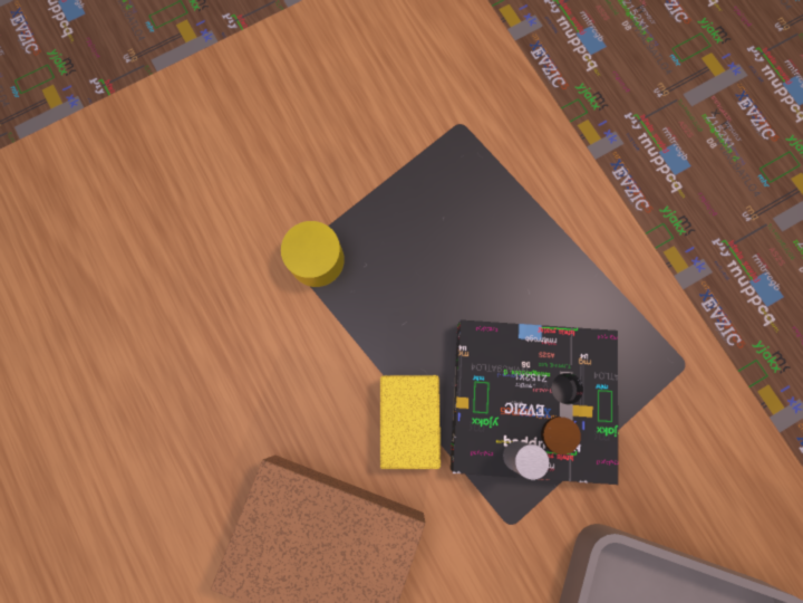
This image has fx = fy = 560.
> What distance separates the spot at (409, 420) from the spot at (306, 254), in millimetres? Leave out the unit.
191
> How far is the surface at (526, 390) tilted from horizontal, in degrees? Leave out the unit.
0
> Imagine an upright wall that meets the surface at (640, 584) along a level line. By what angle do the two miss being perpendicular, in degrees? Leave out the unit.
0
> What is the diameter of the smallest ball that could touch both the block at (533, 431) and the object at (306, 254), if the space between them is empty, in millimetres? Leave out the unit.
135
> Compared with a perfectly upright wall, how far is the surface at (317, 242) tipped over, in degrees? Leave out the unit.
90
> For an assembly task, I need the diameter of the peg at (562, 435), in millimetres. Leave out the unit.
34
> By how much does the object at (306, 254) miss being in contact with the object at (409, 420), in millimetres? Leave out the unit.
114
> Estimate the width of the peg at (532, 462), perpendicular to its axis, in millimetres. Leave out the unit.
28
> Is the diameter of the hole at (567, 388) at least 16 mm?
Yes.
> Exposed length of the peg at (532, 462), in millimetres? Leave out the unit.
60
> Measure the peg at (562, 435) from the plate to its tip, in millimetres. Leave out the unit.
12
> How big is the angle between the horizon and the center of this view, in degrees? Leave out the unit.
79
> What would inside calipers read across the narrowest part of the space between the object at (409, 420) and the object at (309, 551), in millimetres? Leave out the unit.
28
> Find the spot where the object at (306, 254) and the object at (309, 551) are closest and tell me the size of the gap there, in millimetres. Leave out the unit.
175
